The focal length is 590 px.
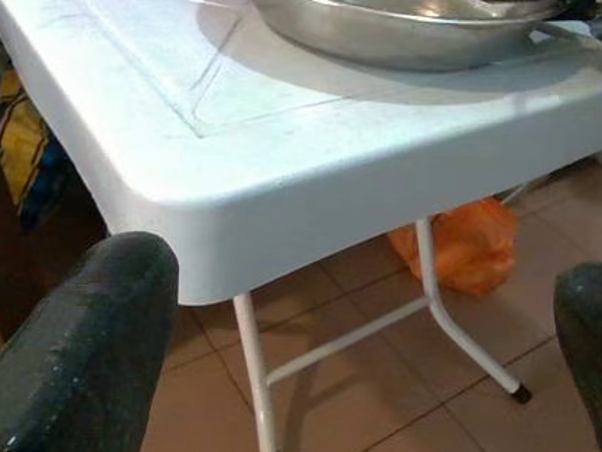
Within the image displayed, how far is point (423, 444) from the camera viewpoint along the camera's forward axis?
0.920 metres

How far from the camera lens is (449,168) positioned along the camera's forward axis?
0.224 m

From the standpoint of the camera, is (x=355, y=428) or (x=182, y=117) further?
(x=355, y=428)

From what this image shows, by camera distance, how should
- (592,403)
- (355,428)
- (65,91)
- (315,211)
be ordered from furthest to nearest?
(355,428)
(65,91)
(315,211)
(592,403)

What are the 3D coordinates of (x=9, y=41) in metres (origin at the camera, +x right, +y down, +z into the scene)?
(-0.149, -0.095, 0.307)

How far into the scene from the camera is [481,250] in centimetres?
113.5

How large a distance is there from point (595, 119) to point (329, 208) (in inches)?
5.33

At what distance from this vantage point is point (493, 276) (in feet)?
3.777

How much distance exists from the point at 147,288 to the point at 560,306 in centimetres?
6.6

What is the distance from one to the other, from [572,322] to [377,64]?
18.2 centimetres

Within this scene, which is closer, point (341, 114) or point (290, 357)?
point (341, 114)

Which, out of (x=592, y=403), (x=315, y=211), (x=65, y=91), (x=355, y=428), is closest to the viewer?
(x=592, y=403)

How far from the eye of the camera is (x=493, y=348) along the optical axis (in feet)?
3.551

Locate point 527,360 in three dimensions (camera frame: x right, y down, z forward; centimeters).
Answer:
(42.0, 24.8, 106.2)

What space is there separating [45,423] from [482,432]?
99.2 cm

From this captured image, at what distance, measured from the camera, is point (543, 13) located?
0.246 metres

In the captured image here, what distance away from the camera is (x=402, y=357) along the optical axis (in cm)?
104.6

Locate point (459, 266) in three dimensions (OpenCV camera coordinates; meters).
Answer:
(0.314, 0.079, 1.142)

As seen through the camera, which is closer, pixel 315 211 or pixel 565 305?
pixel 565 305

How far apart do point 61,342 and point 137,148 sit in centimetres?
14.2

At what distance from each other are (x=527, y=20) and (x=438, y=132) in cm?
6.8

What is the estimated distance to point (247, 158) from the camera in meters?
0.191

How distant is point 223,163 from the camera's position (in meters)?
0.187
